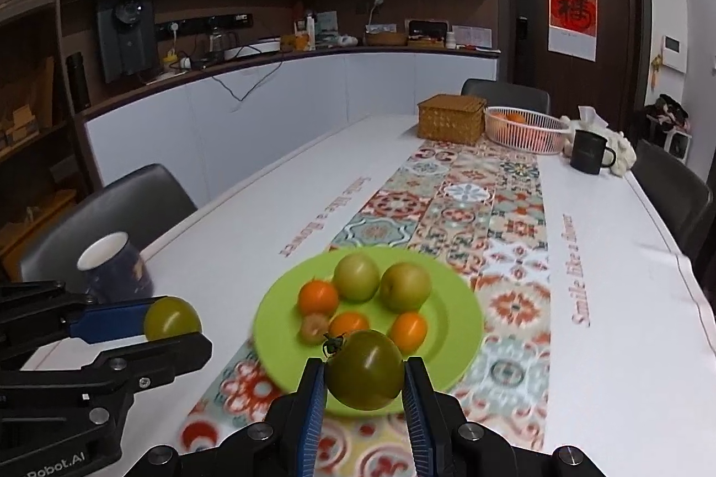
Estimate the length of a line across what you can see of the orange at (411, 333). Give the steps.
True size ≈ 3.1 cm
Edges: (396, 318), (421, 343)
Apparent size = √((421 - 396)² + (343 - 318)²) = 35 px
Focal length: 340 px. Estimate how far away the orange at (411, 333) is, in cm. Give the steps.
Depth = focal length · true size / apparent size = 340 · 3.1 / 35 = 30.1 cm
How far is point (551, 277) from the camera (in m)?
0.378
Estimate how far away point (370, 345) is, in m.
0.111
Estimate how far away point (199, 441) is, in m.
0.233
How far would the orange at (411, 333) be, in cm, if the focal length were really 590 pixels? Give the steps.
Depth = focal length · true size / apparent size = 590 · 3.1 / 35 = 52.3 cm
